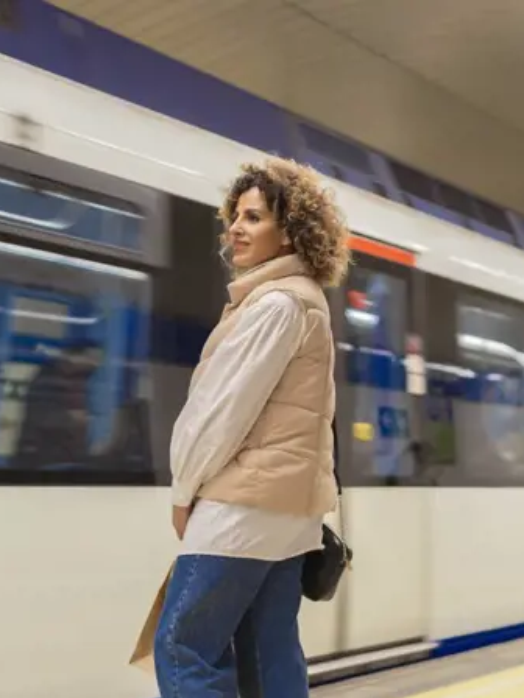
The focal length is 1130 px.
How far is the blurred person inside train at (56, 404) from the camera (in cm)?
341.0
